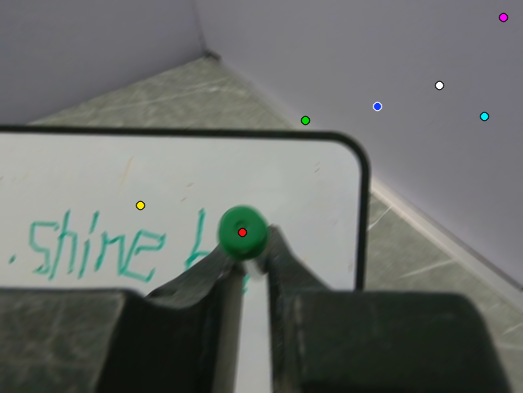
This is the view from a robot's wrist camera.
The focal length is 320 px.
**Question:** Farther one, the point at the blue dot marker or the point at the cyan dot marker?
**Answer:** the point at the blue dot marker

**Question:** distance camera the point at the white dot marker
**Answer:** about 31.4 centimetres

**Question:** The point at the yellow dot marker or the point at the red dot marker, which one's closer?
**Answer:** the point at the red dot marker

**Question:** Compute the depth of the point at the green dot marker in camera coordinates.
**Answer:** about 53.9 centimetres

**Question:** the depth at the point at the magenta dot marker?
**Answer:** about 24.4 centimetres

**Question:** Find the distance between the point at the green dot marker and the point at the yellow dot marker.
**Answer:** about 37.5 centimetres

